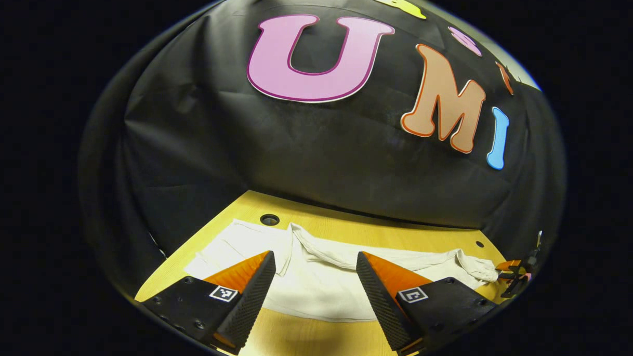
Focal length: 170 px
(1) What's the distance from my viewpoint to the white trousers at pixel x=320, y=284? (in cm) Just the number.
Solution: 25.1
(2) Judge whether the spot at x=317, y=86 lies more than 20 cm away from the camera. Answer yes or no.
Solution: yes
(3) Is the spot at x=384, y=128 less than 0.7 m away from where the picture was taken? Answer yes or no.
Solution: yes
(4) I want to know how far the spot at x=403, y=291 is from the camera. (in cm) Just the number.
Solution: 6.2
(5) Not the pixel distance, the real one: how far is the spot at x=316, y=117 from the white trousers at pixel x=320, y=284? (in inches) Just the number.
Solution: 15.0
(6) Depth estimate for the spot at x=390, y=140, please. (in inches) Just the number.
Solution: 13.7
